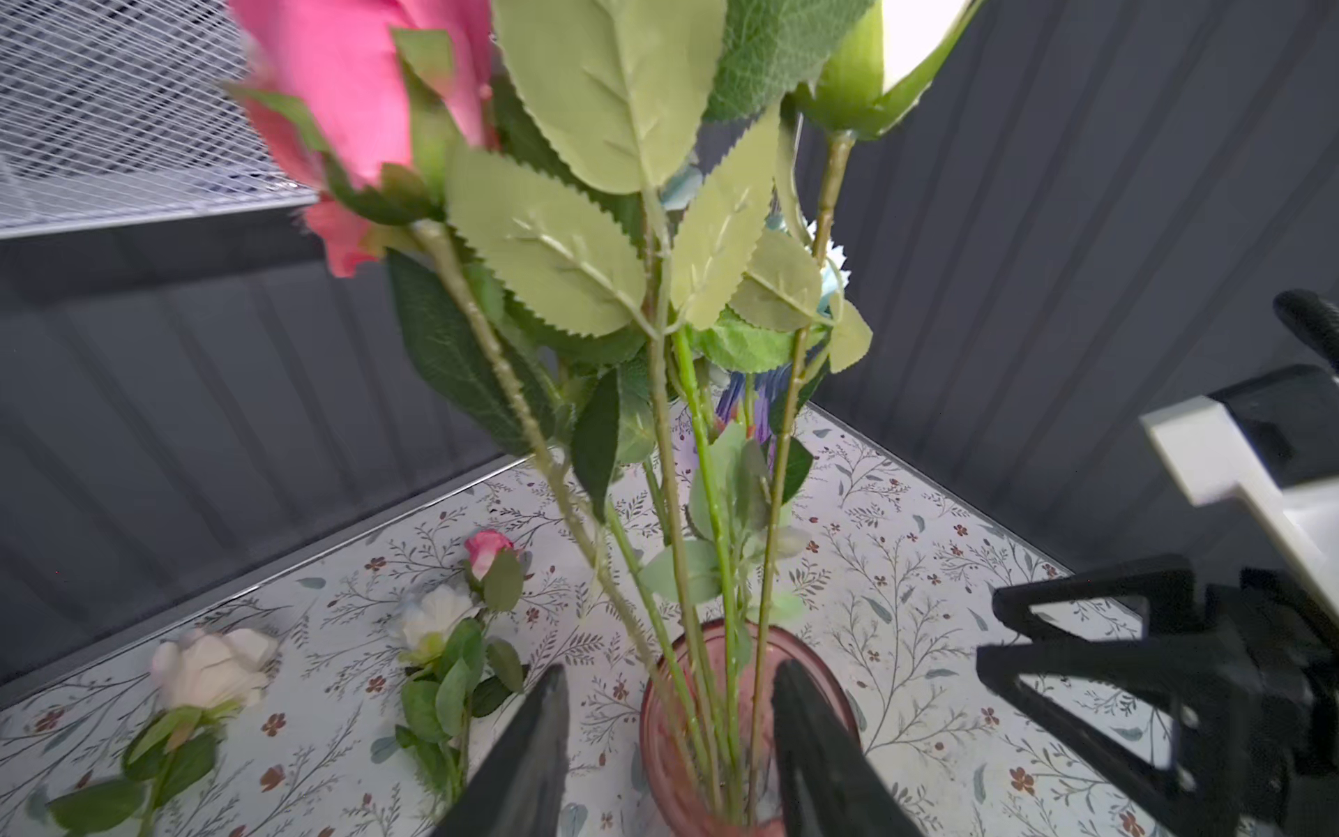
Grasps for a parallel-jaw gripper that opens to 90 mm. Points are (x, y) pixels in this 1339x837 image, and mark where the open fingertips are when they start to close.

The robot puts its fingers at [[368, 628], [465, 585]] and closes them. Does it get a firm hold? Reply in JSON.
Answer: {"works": false, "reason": "slips"}

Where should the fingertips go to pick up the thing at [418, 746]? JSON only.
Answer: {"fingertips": [[395, 679], [492, 667]]}

